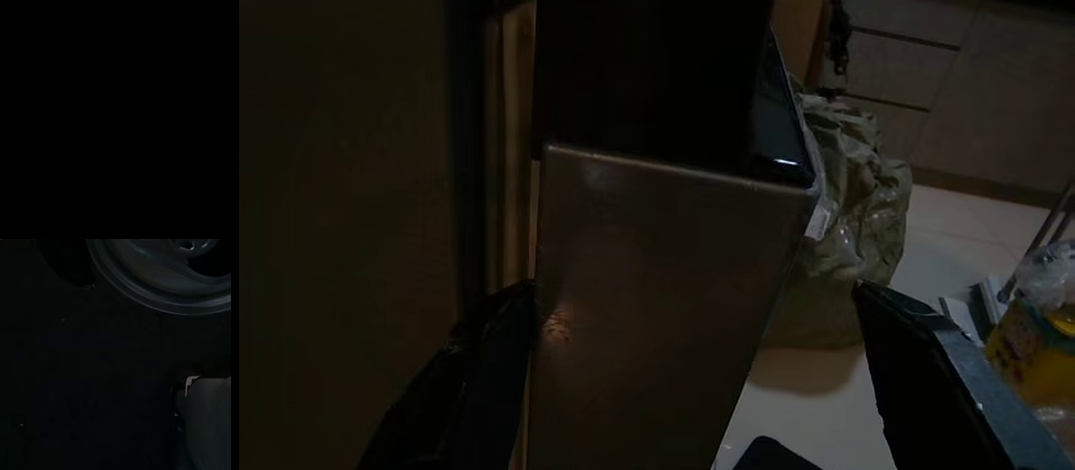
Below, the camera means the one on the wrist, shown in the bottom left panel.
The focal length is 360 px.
Operator: How far is the spot at pixel (199,336) from where the picture was taken (millimeters)?
Robot: 556
Operator: please estimate depth for the spot at pixel (129,325)
Report lengths in millimeters.
Robot: 576
Operator: Estimate the distance that separates the spot at pixel (129,363) and the spot at pixel (96,244). Report lengths in millimeters.
Robot: 485
Operator: Determine whether the spot at pixel (96,244) is positioned at a distance of less than 130 mm from the camera. (yes/no)
Robot: Yes
